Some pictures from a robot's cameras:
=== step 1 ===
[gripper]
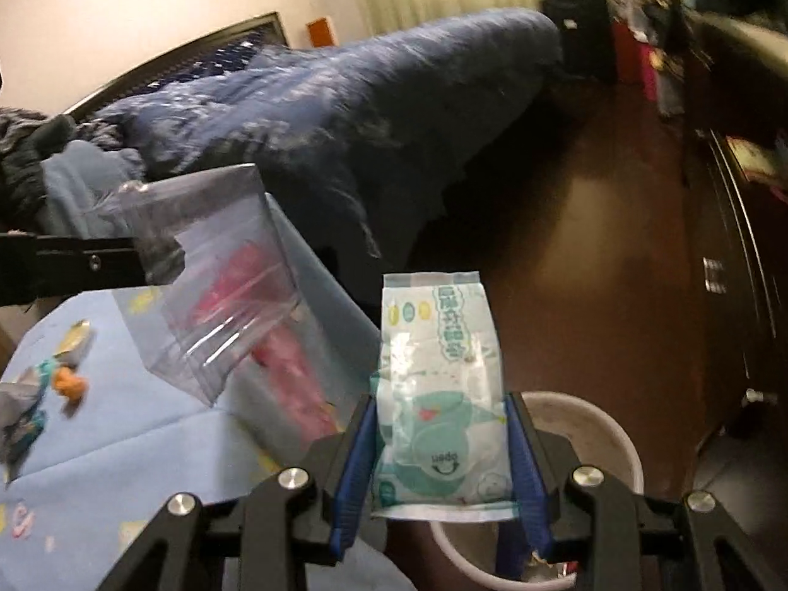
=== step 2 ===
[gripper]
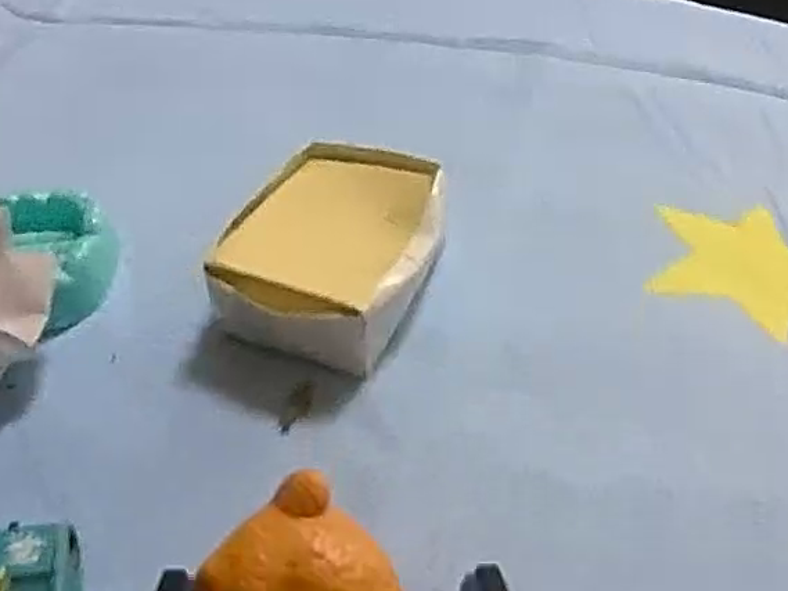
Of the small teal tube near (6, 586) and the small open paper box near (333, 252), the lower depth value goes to the small teal tube.
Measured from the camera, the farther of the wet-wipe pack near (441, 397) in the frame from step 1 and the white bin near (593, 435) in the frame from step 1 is the white bin.
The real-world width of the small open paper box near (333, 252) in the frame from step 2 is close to 4.3 centimetres.
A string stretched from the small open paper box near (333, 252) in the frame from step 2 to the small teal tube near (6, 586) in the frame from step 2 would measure 9.0 centimetres.
